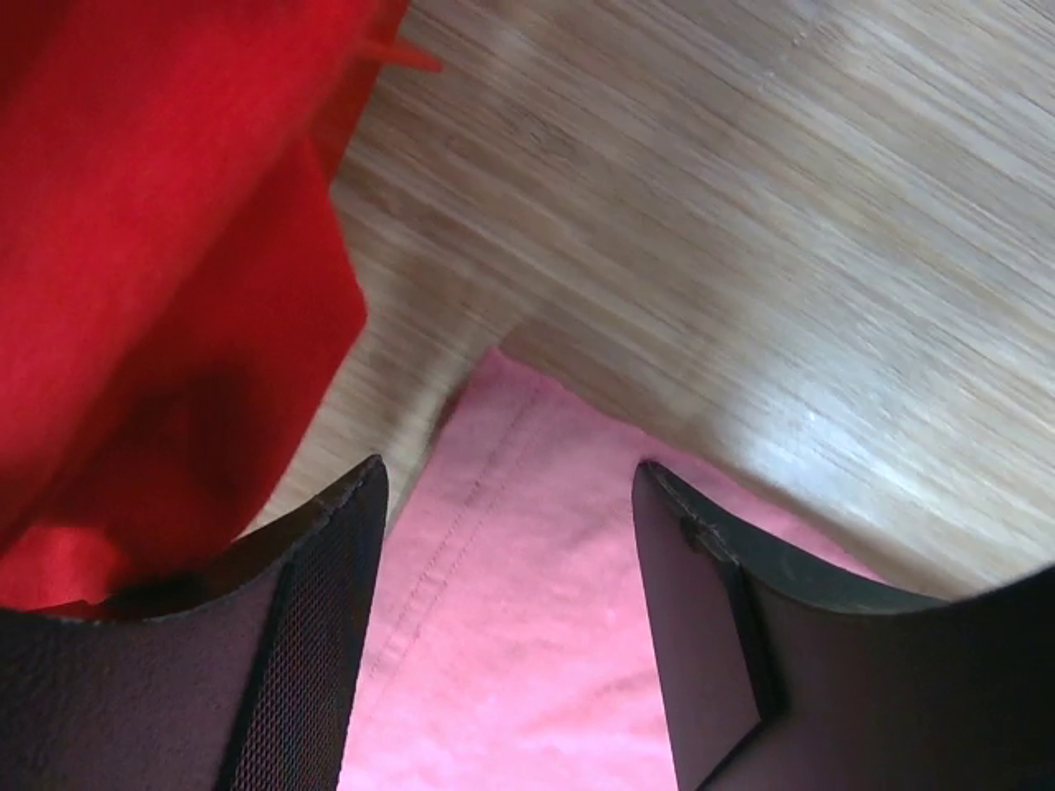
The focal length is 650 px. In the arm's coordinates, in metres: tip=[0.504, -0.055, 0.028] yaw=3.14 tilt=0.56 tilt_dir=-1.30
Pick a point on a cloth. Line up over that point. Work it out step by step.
Cloth: pixel (506, 674)
Spot straight below the gripper: (522, 458)
Offset right in the image ≈ -0.005 m
Offset up in the image ≈ -0.070 m
Image right, in the arm's axes = (cos(yaw), sin(yaw)) = (cos(3.14), sin(3.14)) = (-1.000, 0.002)
Image up, in the arm's axes = (-sin(yaw), cos(yaw)) = (-0.002, -1.000)
Move = offset right × image right + offset up × image up = -0.005 × (-1.000, 0.002) + (-0.070) × (-0.002, -1.000) = (0.005, 0.070) m
Target = tip + move = (0.504, -0.055) + (0.005, 0.070) = (0.509, 0.015) m
Length of the move = √(0.005² + 0.070²) = 0.070 m
Lined up already (within 0.02 m)? 0.070 ≥ 0.02, so no
